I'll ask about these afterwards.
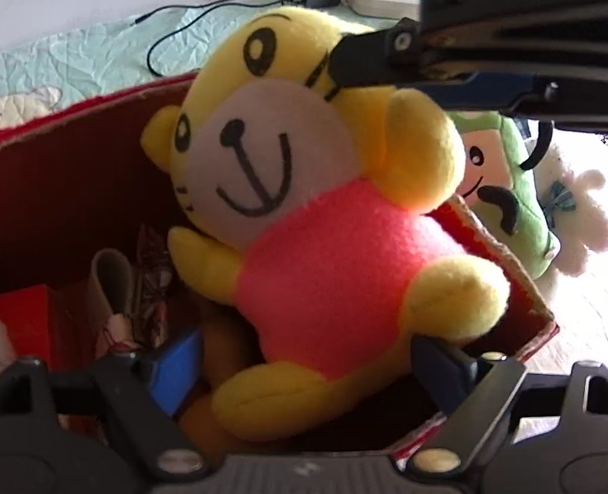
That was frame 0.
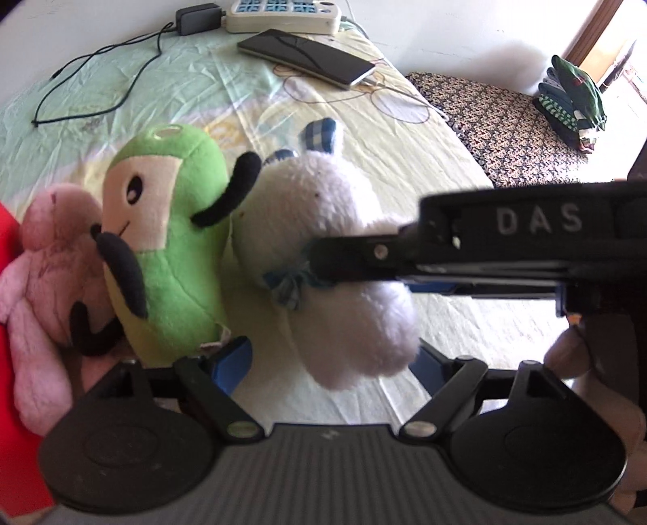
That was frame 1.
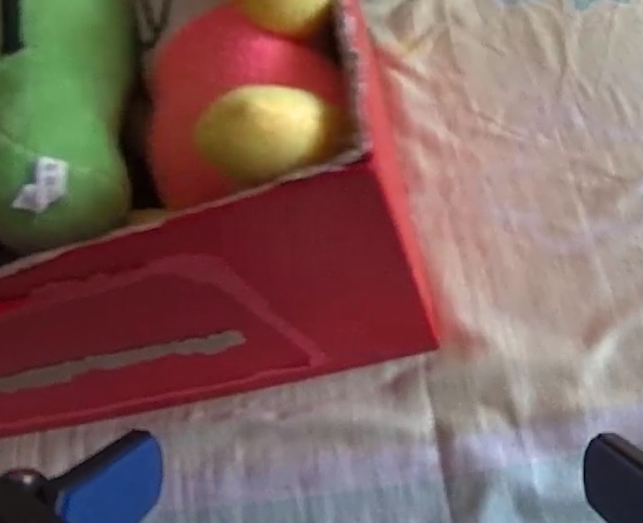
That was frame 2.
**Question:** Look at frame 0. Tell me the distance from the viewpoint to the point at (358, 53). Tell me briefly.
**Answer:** 118 millimetres.

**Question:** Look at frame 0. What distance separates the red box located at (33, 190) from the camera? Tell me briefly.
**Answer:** I'd estimate 194 millimetres.

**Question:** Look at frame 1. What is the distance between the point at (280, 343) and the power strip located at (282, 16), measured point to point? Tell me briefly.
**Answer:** I'd say 412 millimetres.

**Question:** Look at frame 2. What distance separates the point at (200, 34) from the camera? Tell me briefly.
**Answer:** Depth: 215 millimetres.

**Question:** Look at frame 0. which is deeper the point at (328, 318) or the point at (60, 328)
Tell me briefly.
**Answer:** I'd go with the point at (60, 328).

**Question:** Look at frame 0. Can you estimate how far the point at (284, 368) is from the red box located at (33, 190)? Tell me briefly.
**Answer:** ~155 millimetres

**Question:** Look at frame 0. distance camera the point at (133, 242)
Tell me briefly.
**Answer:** It's roughly 258 millimetres from the lens.

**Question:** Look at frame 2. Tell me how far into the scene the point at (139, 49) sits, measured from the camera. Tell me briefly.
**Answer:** That's 245 millimetres.

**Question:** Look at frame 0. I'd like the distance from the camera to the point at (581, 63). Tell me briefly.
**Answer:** That's 66 millimetres.

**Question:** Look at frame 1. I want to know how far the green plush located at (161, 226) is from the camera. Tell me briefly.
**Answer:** The green plush located at (161, 226) sits about 108 millimetres away.

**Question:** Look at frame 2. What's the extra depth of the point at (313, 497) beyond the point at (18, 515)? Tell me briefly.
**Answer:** Around 172 millimetres deeper.

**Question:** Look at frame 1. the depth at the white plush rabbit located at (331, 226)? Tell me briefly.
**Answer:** Its depth is about 120 millimetres.

